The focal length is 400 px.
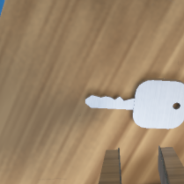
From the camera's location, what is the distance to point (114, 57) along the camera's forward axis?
19.2cm

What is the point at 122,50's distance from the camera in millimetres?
190

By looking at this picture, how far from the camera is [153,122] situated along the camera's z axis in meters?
0.205

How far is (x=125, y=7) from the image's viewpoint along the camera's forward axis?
18.1 centimetres
